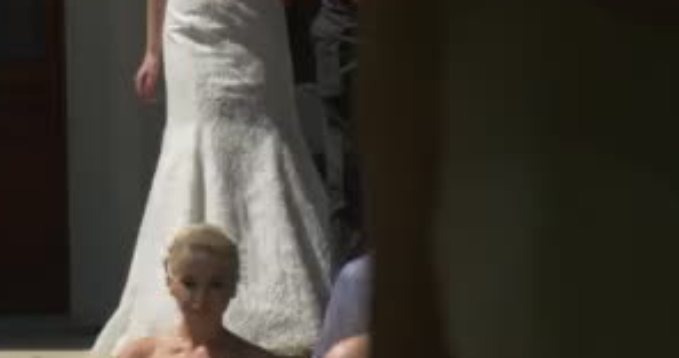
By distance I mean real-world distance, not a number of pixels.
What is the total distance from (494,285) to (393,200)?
7 cm

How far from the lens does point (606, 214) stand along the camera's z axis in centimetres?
356

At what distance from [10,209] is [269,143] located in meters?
7.09

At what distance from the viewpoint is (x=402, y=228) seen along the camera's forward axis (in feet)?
11.8

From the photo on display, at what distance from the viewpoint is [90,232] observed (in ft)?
88.9

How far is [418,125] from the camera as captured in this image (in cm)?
362

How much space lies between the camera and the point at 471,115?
359cm

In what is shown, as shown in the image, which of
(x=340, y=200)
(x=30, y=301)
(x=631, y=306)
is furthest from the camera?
(x=30, y=301)

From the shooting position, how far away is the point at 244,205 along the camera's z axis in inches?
847

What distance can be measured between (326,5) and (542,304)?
15.9 metres

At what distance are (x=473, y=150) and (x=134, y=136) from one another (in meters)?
22.8

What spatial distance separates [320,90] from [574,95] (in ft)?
52.5

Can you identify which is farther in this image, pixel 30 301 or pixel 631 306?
pixel 30 301

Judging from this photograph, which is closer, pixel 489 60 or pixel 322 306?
pixel 489 60

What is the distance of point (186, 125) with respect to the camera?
852 inches

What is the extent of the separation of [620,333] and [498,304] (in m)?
0.06

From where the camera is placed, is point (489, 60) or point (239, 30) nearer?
point (489, 60)

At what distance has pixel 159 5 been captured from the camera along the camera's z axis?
856 inches

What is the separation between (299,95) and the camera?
25.2 metres

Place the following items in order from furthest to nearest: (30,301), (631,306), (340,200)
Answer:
(30,301) > (340,200) > (631,306)

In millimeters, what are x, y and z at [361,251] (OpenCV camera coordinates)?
(52, 173, 18609)

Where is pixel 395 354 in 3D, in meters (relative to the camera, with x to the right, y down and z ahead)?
(0.03, 0.08, 3.59)

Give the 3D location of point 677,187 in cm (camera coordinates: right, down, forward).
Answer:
(15, 0, 355)
